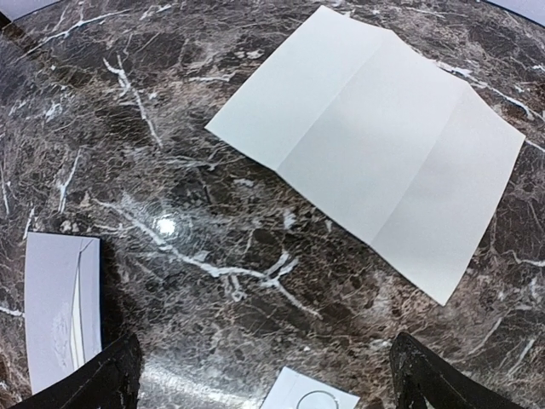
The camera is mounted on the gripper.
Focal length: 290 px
Input: distance camera the spot at (458, 239)
Output: 19.9 centimetres
Input: Find the depth of the spot at (146, 241).
Output: 23.5 centimetres
Input: Compute the depth of the spot at (264, 216) in camera coordinates.
Output: 22.5 centimetres
Input: What's the depth to the spot at (128, 321)?
Output: 22.3 centimetres
